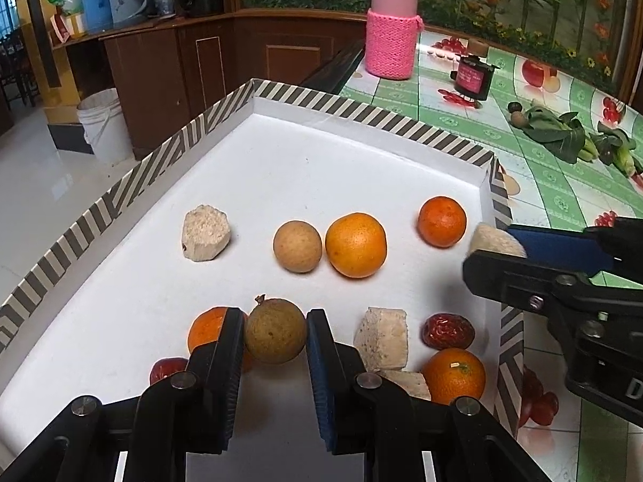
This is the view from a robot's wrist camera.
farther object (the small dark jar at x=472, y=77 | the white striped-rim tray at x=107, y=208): The small dark jar.
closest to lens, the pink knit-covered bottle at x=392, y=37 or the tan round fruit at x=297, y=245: The tan round fruit.
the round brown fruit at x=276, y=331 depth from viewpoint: 4.3 in.
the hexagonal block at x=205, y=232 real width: 1.0 in.
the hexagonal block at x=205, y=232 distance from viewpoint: 6.8 in.
